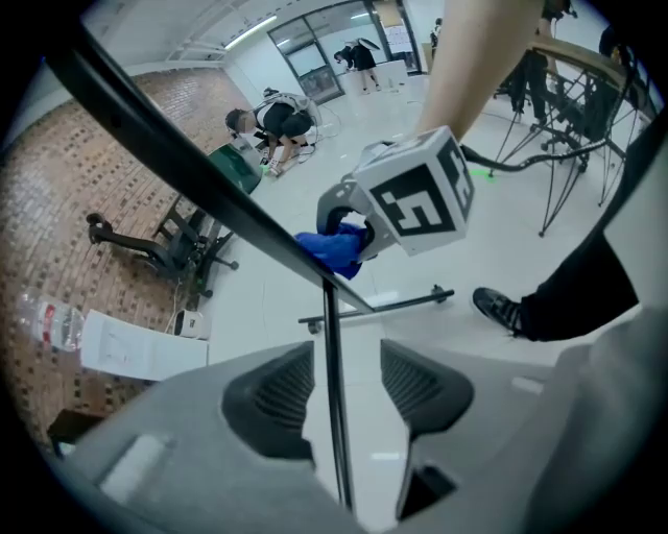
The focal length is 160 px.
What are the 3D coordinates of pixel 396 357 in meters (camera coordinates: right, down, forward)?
(0.037, 0.062, 0.094)

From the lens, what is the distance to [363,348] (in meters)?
0.53

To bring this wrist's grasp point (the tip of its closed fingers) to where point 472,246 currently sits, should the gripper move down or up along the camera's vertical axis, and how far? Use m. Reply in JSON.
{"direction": "up", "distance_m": 0.125}

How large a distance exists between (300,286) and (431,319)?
0.59 meters

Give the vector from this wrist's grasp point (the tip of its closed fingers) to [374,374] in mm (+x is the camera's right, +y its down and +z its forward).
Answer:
(111, 331, 369)

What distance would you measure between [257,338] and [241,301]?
0.931 feet

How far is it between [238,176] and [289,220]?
106.2 cm

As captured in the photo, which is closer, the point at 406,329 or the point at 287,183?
the point at 406,329

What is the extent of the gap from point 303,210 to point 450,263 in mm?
934

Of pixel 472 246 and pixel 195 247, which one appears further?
pixel 195 247

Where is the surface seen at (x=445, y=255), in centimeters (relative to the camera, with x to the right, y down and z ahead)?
(39.8, -3.9, 53.3)

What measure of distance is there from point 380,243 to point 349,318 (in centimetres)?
47.7

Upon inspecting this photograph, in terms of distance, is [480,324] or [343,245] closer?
[343,245]

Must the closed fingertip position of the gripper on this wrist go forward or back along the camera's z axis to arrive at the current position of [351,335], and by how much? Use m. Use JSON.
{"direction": "forward", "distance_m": 0.451}

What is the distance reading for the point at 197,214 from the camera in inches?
32.62

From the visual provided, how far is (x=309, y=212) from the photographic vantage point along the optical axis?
3.328 ft

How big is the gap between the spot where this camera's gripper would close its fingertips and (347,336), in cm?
50.3

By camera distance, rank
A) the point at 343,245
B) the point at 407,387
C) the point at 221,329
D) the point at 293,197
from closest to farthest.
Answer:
the point at 407,387 → the point at 343,245 → the point at 221,329 → the point at 293,197

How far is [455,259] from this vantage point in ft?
1.68

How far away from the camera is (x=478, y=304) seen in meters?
0.40

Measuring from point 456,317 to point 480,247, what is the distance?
0.29 meters

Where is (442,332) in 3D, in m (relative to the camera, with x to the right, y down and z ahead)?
(0.333, 0.220, 0.440)

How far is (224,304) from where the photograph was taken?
0.94m

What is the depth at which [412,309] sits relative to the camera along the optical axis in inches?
19.93

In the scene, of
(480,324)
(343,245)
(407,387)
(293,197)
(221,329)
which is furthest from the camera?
(293,197)

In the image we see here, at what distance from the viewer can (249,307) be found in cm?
83.6

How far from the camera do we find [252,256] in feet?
3.36
